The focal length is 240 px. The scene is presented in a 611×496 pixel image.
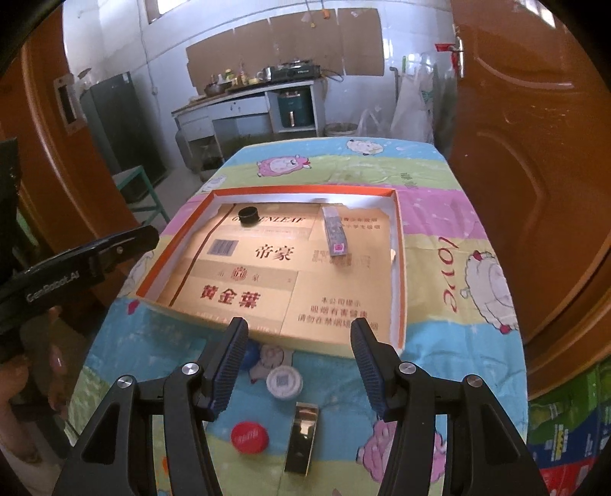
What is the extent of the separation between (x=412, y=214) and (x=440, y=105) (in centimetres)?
140.6

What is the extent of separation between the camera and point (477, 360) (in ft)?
0.535

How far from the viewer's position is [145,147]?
6.673ft

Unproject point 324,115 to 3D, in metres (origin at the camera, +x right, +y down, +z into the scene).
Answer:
(0.185, -1.190, 1.650)

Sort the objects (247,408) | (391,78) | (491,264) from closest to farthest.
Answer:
(247,408)
(491,264)
(391,78)

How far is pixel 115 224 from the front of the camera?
0.285 metres

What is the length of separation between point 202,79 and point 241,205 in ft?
7.479

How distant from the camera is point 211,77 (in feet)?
5.318

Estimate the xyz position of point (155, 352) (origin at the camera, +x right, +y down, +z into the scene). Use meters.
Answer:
(-0.167, 0.104, 0.219)

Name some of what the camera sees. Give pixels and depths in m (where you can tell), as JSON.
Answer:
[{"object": "blue cap", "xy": [250, 353]}, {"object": "gold box", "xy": [302, 439], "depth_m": 0.138}, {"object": "red cap", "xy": [249, 437], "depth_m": 0.145}, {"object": "white cap", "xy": [285, 382], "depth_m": 0.177}]

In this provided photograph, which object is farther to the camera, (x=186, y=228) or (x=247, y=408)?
(x=186, y=228)

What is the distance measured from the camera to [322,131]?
1.620 m

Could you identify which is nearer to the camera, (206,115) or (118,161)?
(206,115)

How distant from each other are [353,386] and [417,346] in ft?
0.226

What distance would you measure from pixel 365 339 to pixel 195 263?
26.9cm

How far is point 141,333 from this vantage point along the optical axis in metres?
0.236

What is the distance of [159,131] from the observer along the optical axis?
2109mm

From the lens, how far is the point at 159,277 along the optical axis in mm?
278
